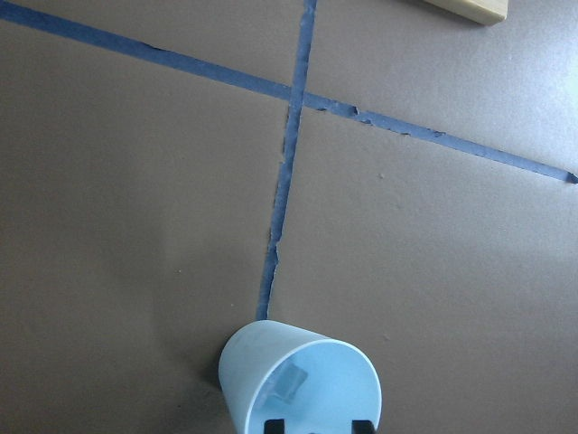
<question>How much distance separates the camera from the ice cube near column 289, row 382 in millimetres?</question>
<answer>approx. 272 mm</answer>
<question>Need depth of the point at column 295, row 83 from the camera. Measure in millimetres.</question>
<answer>approx. 288 mm</answer>
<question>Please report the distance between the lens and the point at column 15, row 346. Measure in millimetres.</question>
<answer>approx. 224 mm</answer>
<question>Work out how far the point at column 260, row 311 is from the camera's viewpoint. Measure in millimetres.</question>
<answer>approx. 282 mm</answer>
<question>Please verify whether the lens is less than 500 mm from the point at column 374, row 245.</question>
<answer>yes</answer>
